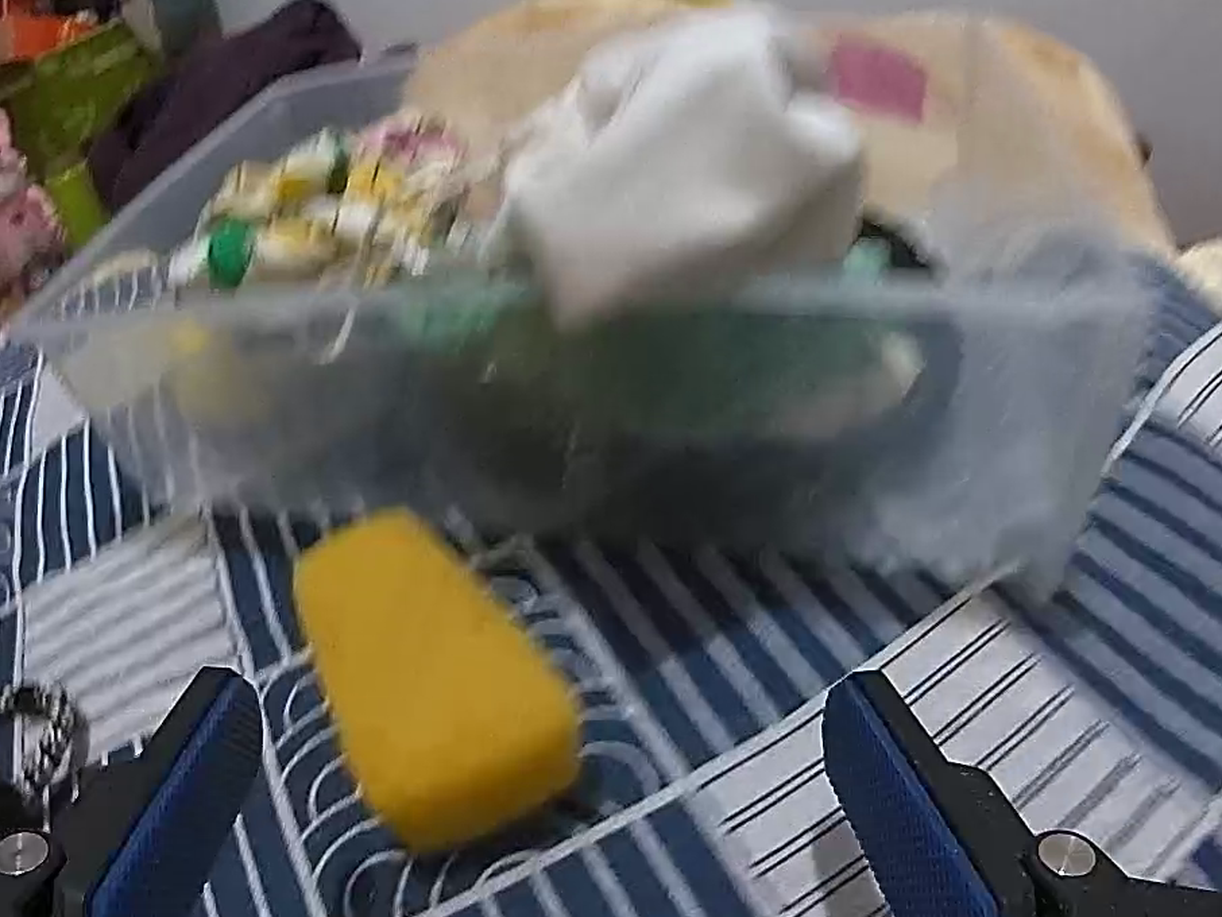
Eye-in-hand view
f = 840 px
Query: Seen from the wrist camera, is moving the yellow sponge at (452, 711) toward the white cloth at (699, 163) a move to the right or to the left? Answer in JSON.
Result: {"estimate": "right"}
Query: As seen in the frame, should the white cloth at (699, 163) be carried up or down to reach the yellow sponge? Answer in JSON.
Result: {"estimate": "down"}
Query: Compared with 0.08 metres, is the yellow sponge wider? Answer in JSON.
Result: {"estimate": false}
